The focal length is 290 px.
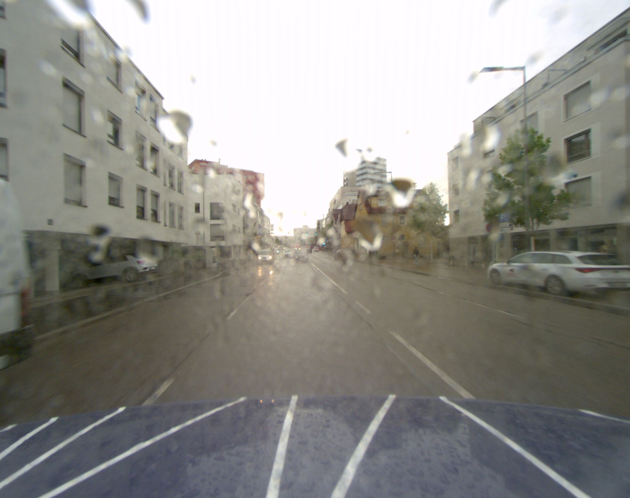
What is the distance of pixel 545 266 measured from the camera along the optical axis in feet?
34.6

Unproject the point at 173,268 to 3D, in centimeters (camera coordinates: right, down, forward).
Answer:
(-933, 129, 1817)

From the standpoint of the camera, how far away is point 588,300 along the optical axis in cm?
918

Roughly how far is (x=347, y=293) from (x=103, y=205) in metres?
11.1

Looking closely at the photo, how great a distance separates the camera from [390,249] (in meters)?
43.1

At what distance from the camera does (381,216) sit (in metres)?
43.0

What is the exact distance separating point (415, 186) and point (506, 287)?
3913 cm

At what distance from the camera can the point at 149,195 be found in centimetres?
1575

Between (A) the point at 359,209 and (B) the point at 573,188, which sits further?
(A) the point at 359,209

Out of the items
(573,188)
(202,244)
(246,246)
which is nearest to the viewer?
(573,188)

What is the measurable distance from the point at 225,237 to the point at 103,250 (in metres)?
20.0

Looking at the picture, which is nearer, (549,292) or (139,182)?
(549,292)

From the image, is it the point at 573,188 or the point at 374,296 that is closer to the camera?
the point at 374,296

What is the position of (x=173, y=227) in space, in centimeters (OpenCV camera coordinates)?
(-1054, -157, 2062)

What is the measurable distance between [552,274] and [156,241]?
18.4m

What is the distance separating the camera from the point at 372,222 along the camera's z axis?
42.9m

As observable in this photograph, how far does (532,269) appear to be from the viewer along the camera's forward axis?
424 inches

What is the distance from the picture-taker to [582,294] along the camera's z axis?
29.8ft

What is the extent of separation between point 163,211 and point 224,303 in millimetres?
11541

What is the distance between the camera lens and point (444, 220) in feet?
98.7

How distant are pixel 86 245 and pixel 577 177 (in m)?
28.2

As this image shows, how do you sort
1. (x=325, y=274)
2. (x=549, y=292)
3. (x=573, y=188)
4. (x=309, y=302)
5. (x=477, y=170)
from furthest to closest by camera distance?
(x=477, y=170)
(x=573, y=188)
(x=325, y=274)
(x=549, y=292)
(x=309, y=302)

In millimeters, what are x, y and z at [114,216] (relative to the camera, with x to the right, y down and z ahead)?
(-9300, -1508, 12655)
